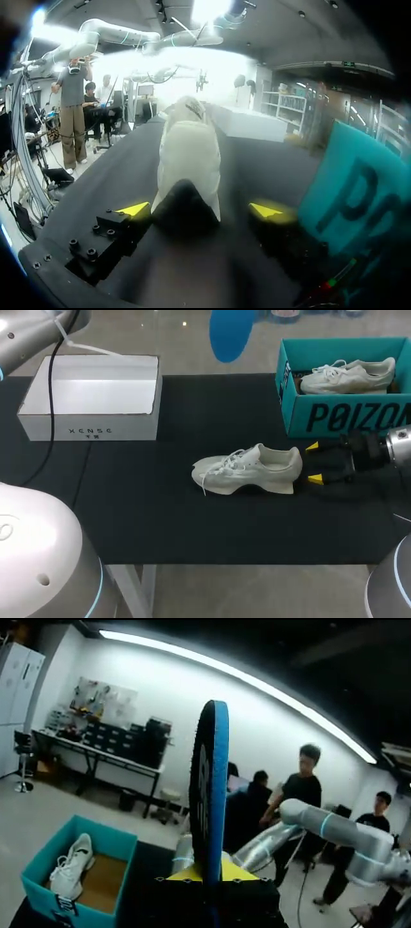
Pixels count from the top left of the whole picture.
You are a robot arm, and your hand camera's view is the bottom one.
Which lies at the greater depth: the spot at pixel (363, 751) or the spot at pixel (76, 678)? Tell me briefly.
The spot at pixel (363, 751) is farther.

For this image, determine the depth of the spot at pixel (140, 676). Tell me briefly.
Its depth is about 2.81 metres.

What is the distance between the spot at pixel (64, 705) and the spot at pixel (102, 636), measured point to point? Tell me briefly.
Close to 1.37 metres.

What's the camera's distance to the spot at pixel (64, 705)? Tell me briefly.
Estimated at 2.66 metres.

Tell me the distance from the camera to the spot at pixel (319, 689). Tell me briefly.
About 2.88 metres from the camera.

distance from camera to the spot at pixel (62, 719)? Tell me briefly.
About 2.55 metres.

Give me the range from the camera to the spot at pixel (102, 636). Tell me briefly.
Approximately 2.51 metres.

